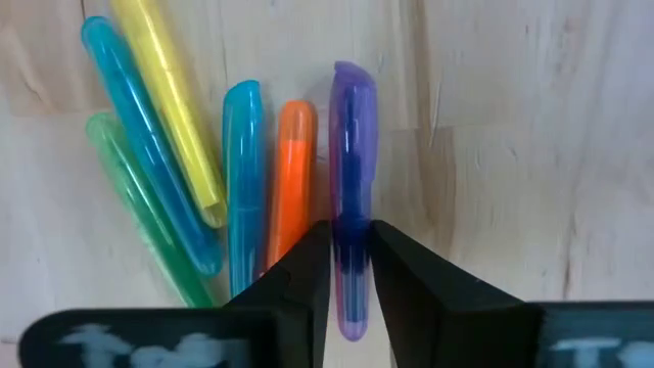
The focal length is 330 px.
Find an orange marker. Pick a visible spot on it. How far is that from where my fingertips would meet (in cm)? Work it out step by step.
Where the fingertips would meet: at (357, 238), depth ≈ 10.9 cm
Orange marker: at (298, 119), depth ≈ 9.1 cm
Forward = object depth − fingertip depth = 9.1 − 10.9 = -1.8 cm
Right of the fingertips ≈ -1.8 cm
Down from the fingertips ≈ -3.5 cm
Total distance = √(forward² + right² + down²) = √((-1.8)² + (-1.8)² + (-3.5)²) = 4.3 cm
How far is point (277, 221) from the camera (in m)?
0.10
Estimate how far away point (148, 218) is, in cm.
10.6
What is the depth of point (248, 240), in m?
0.10
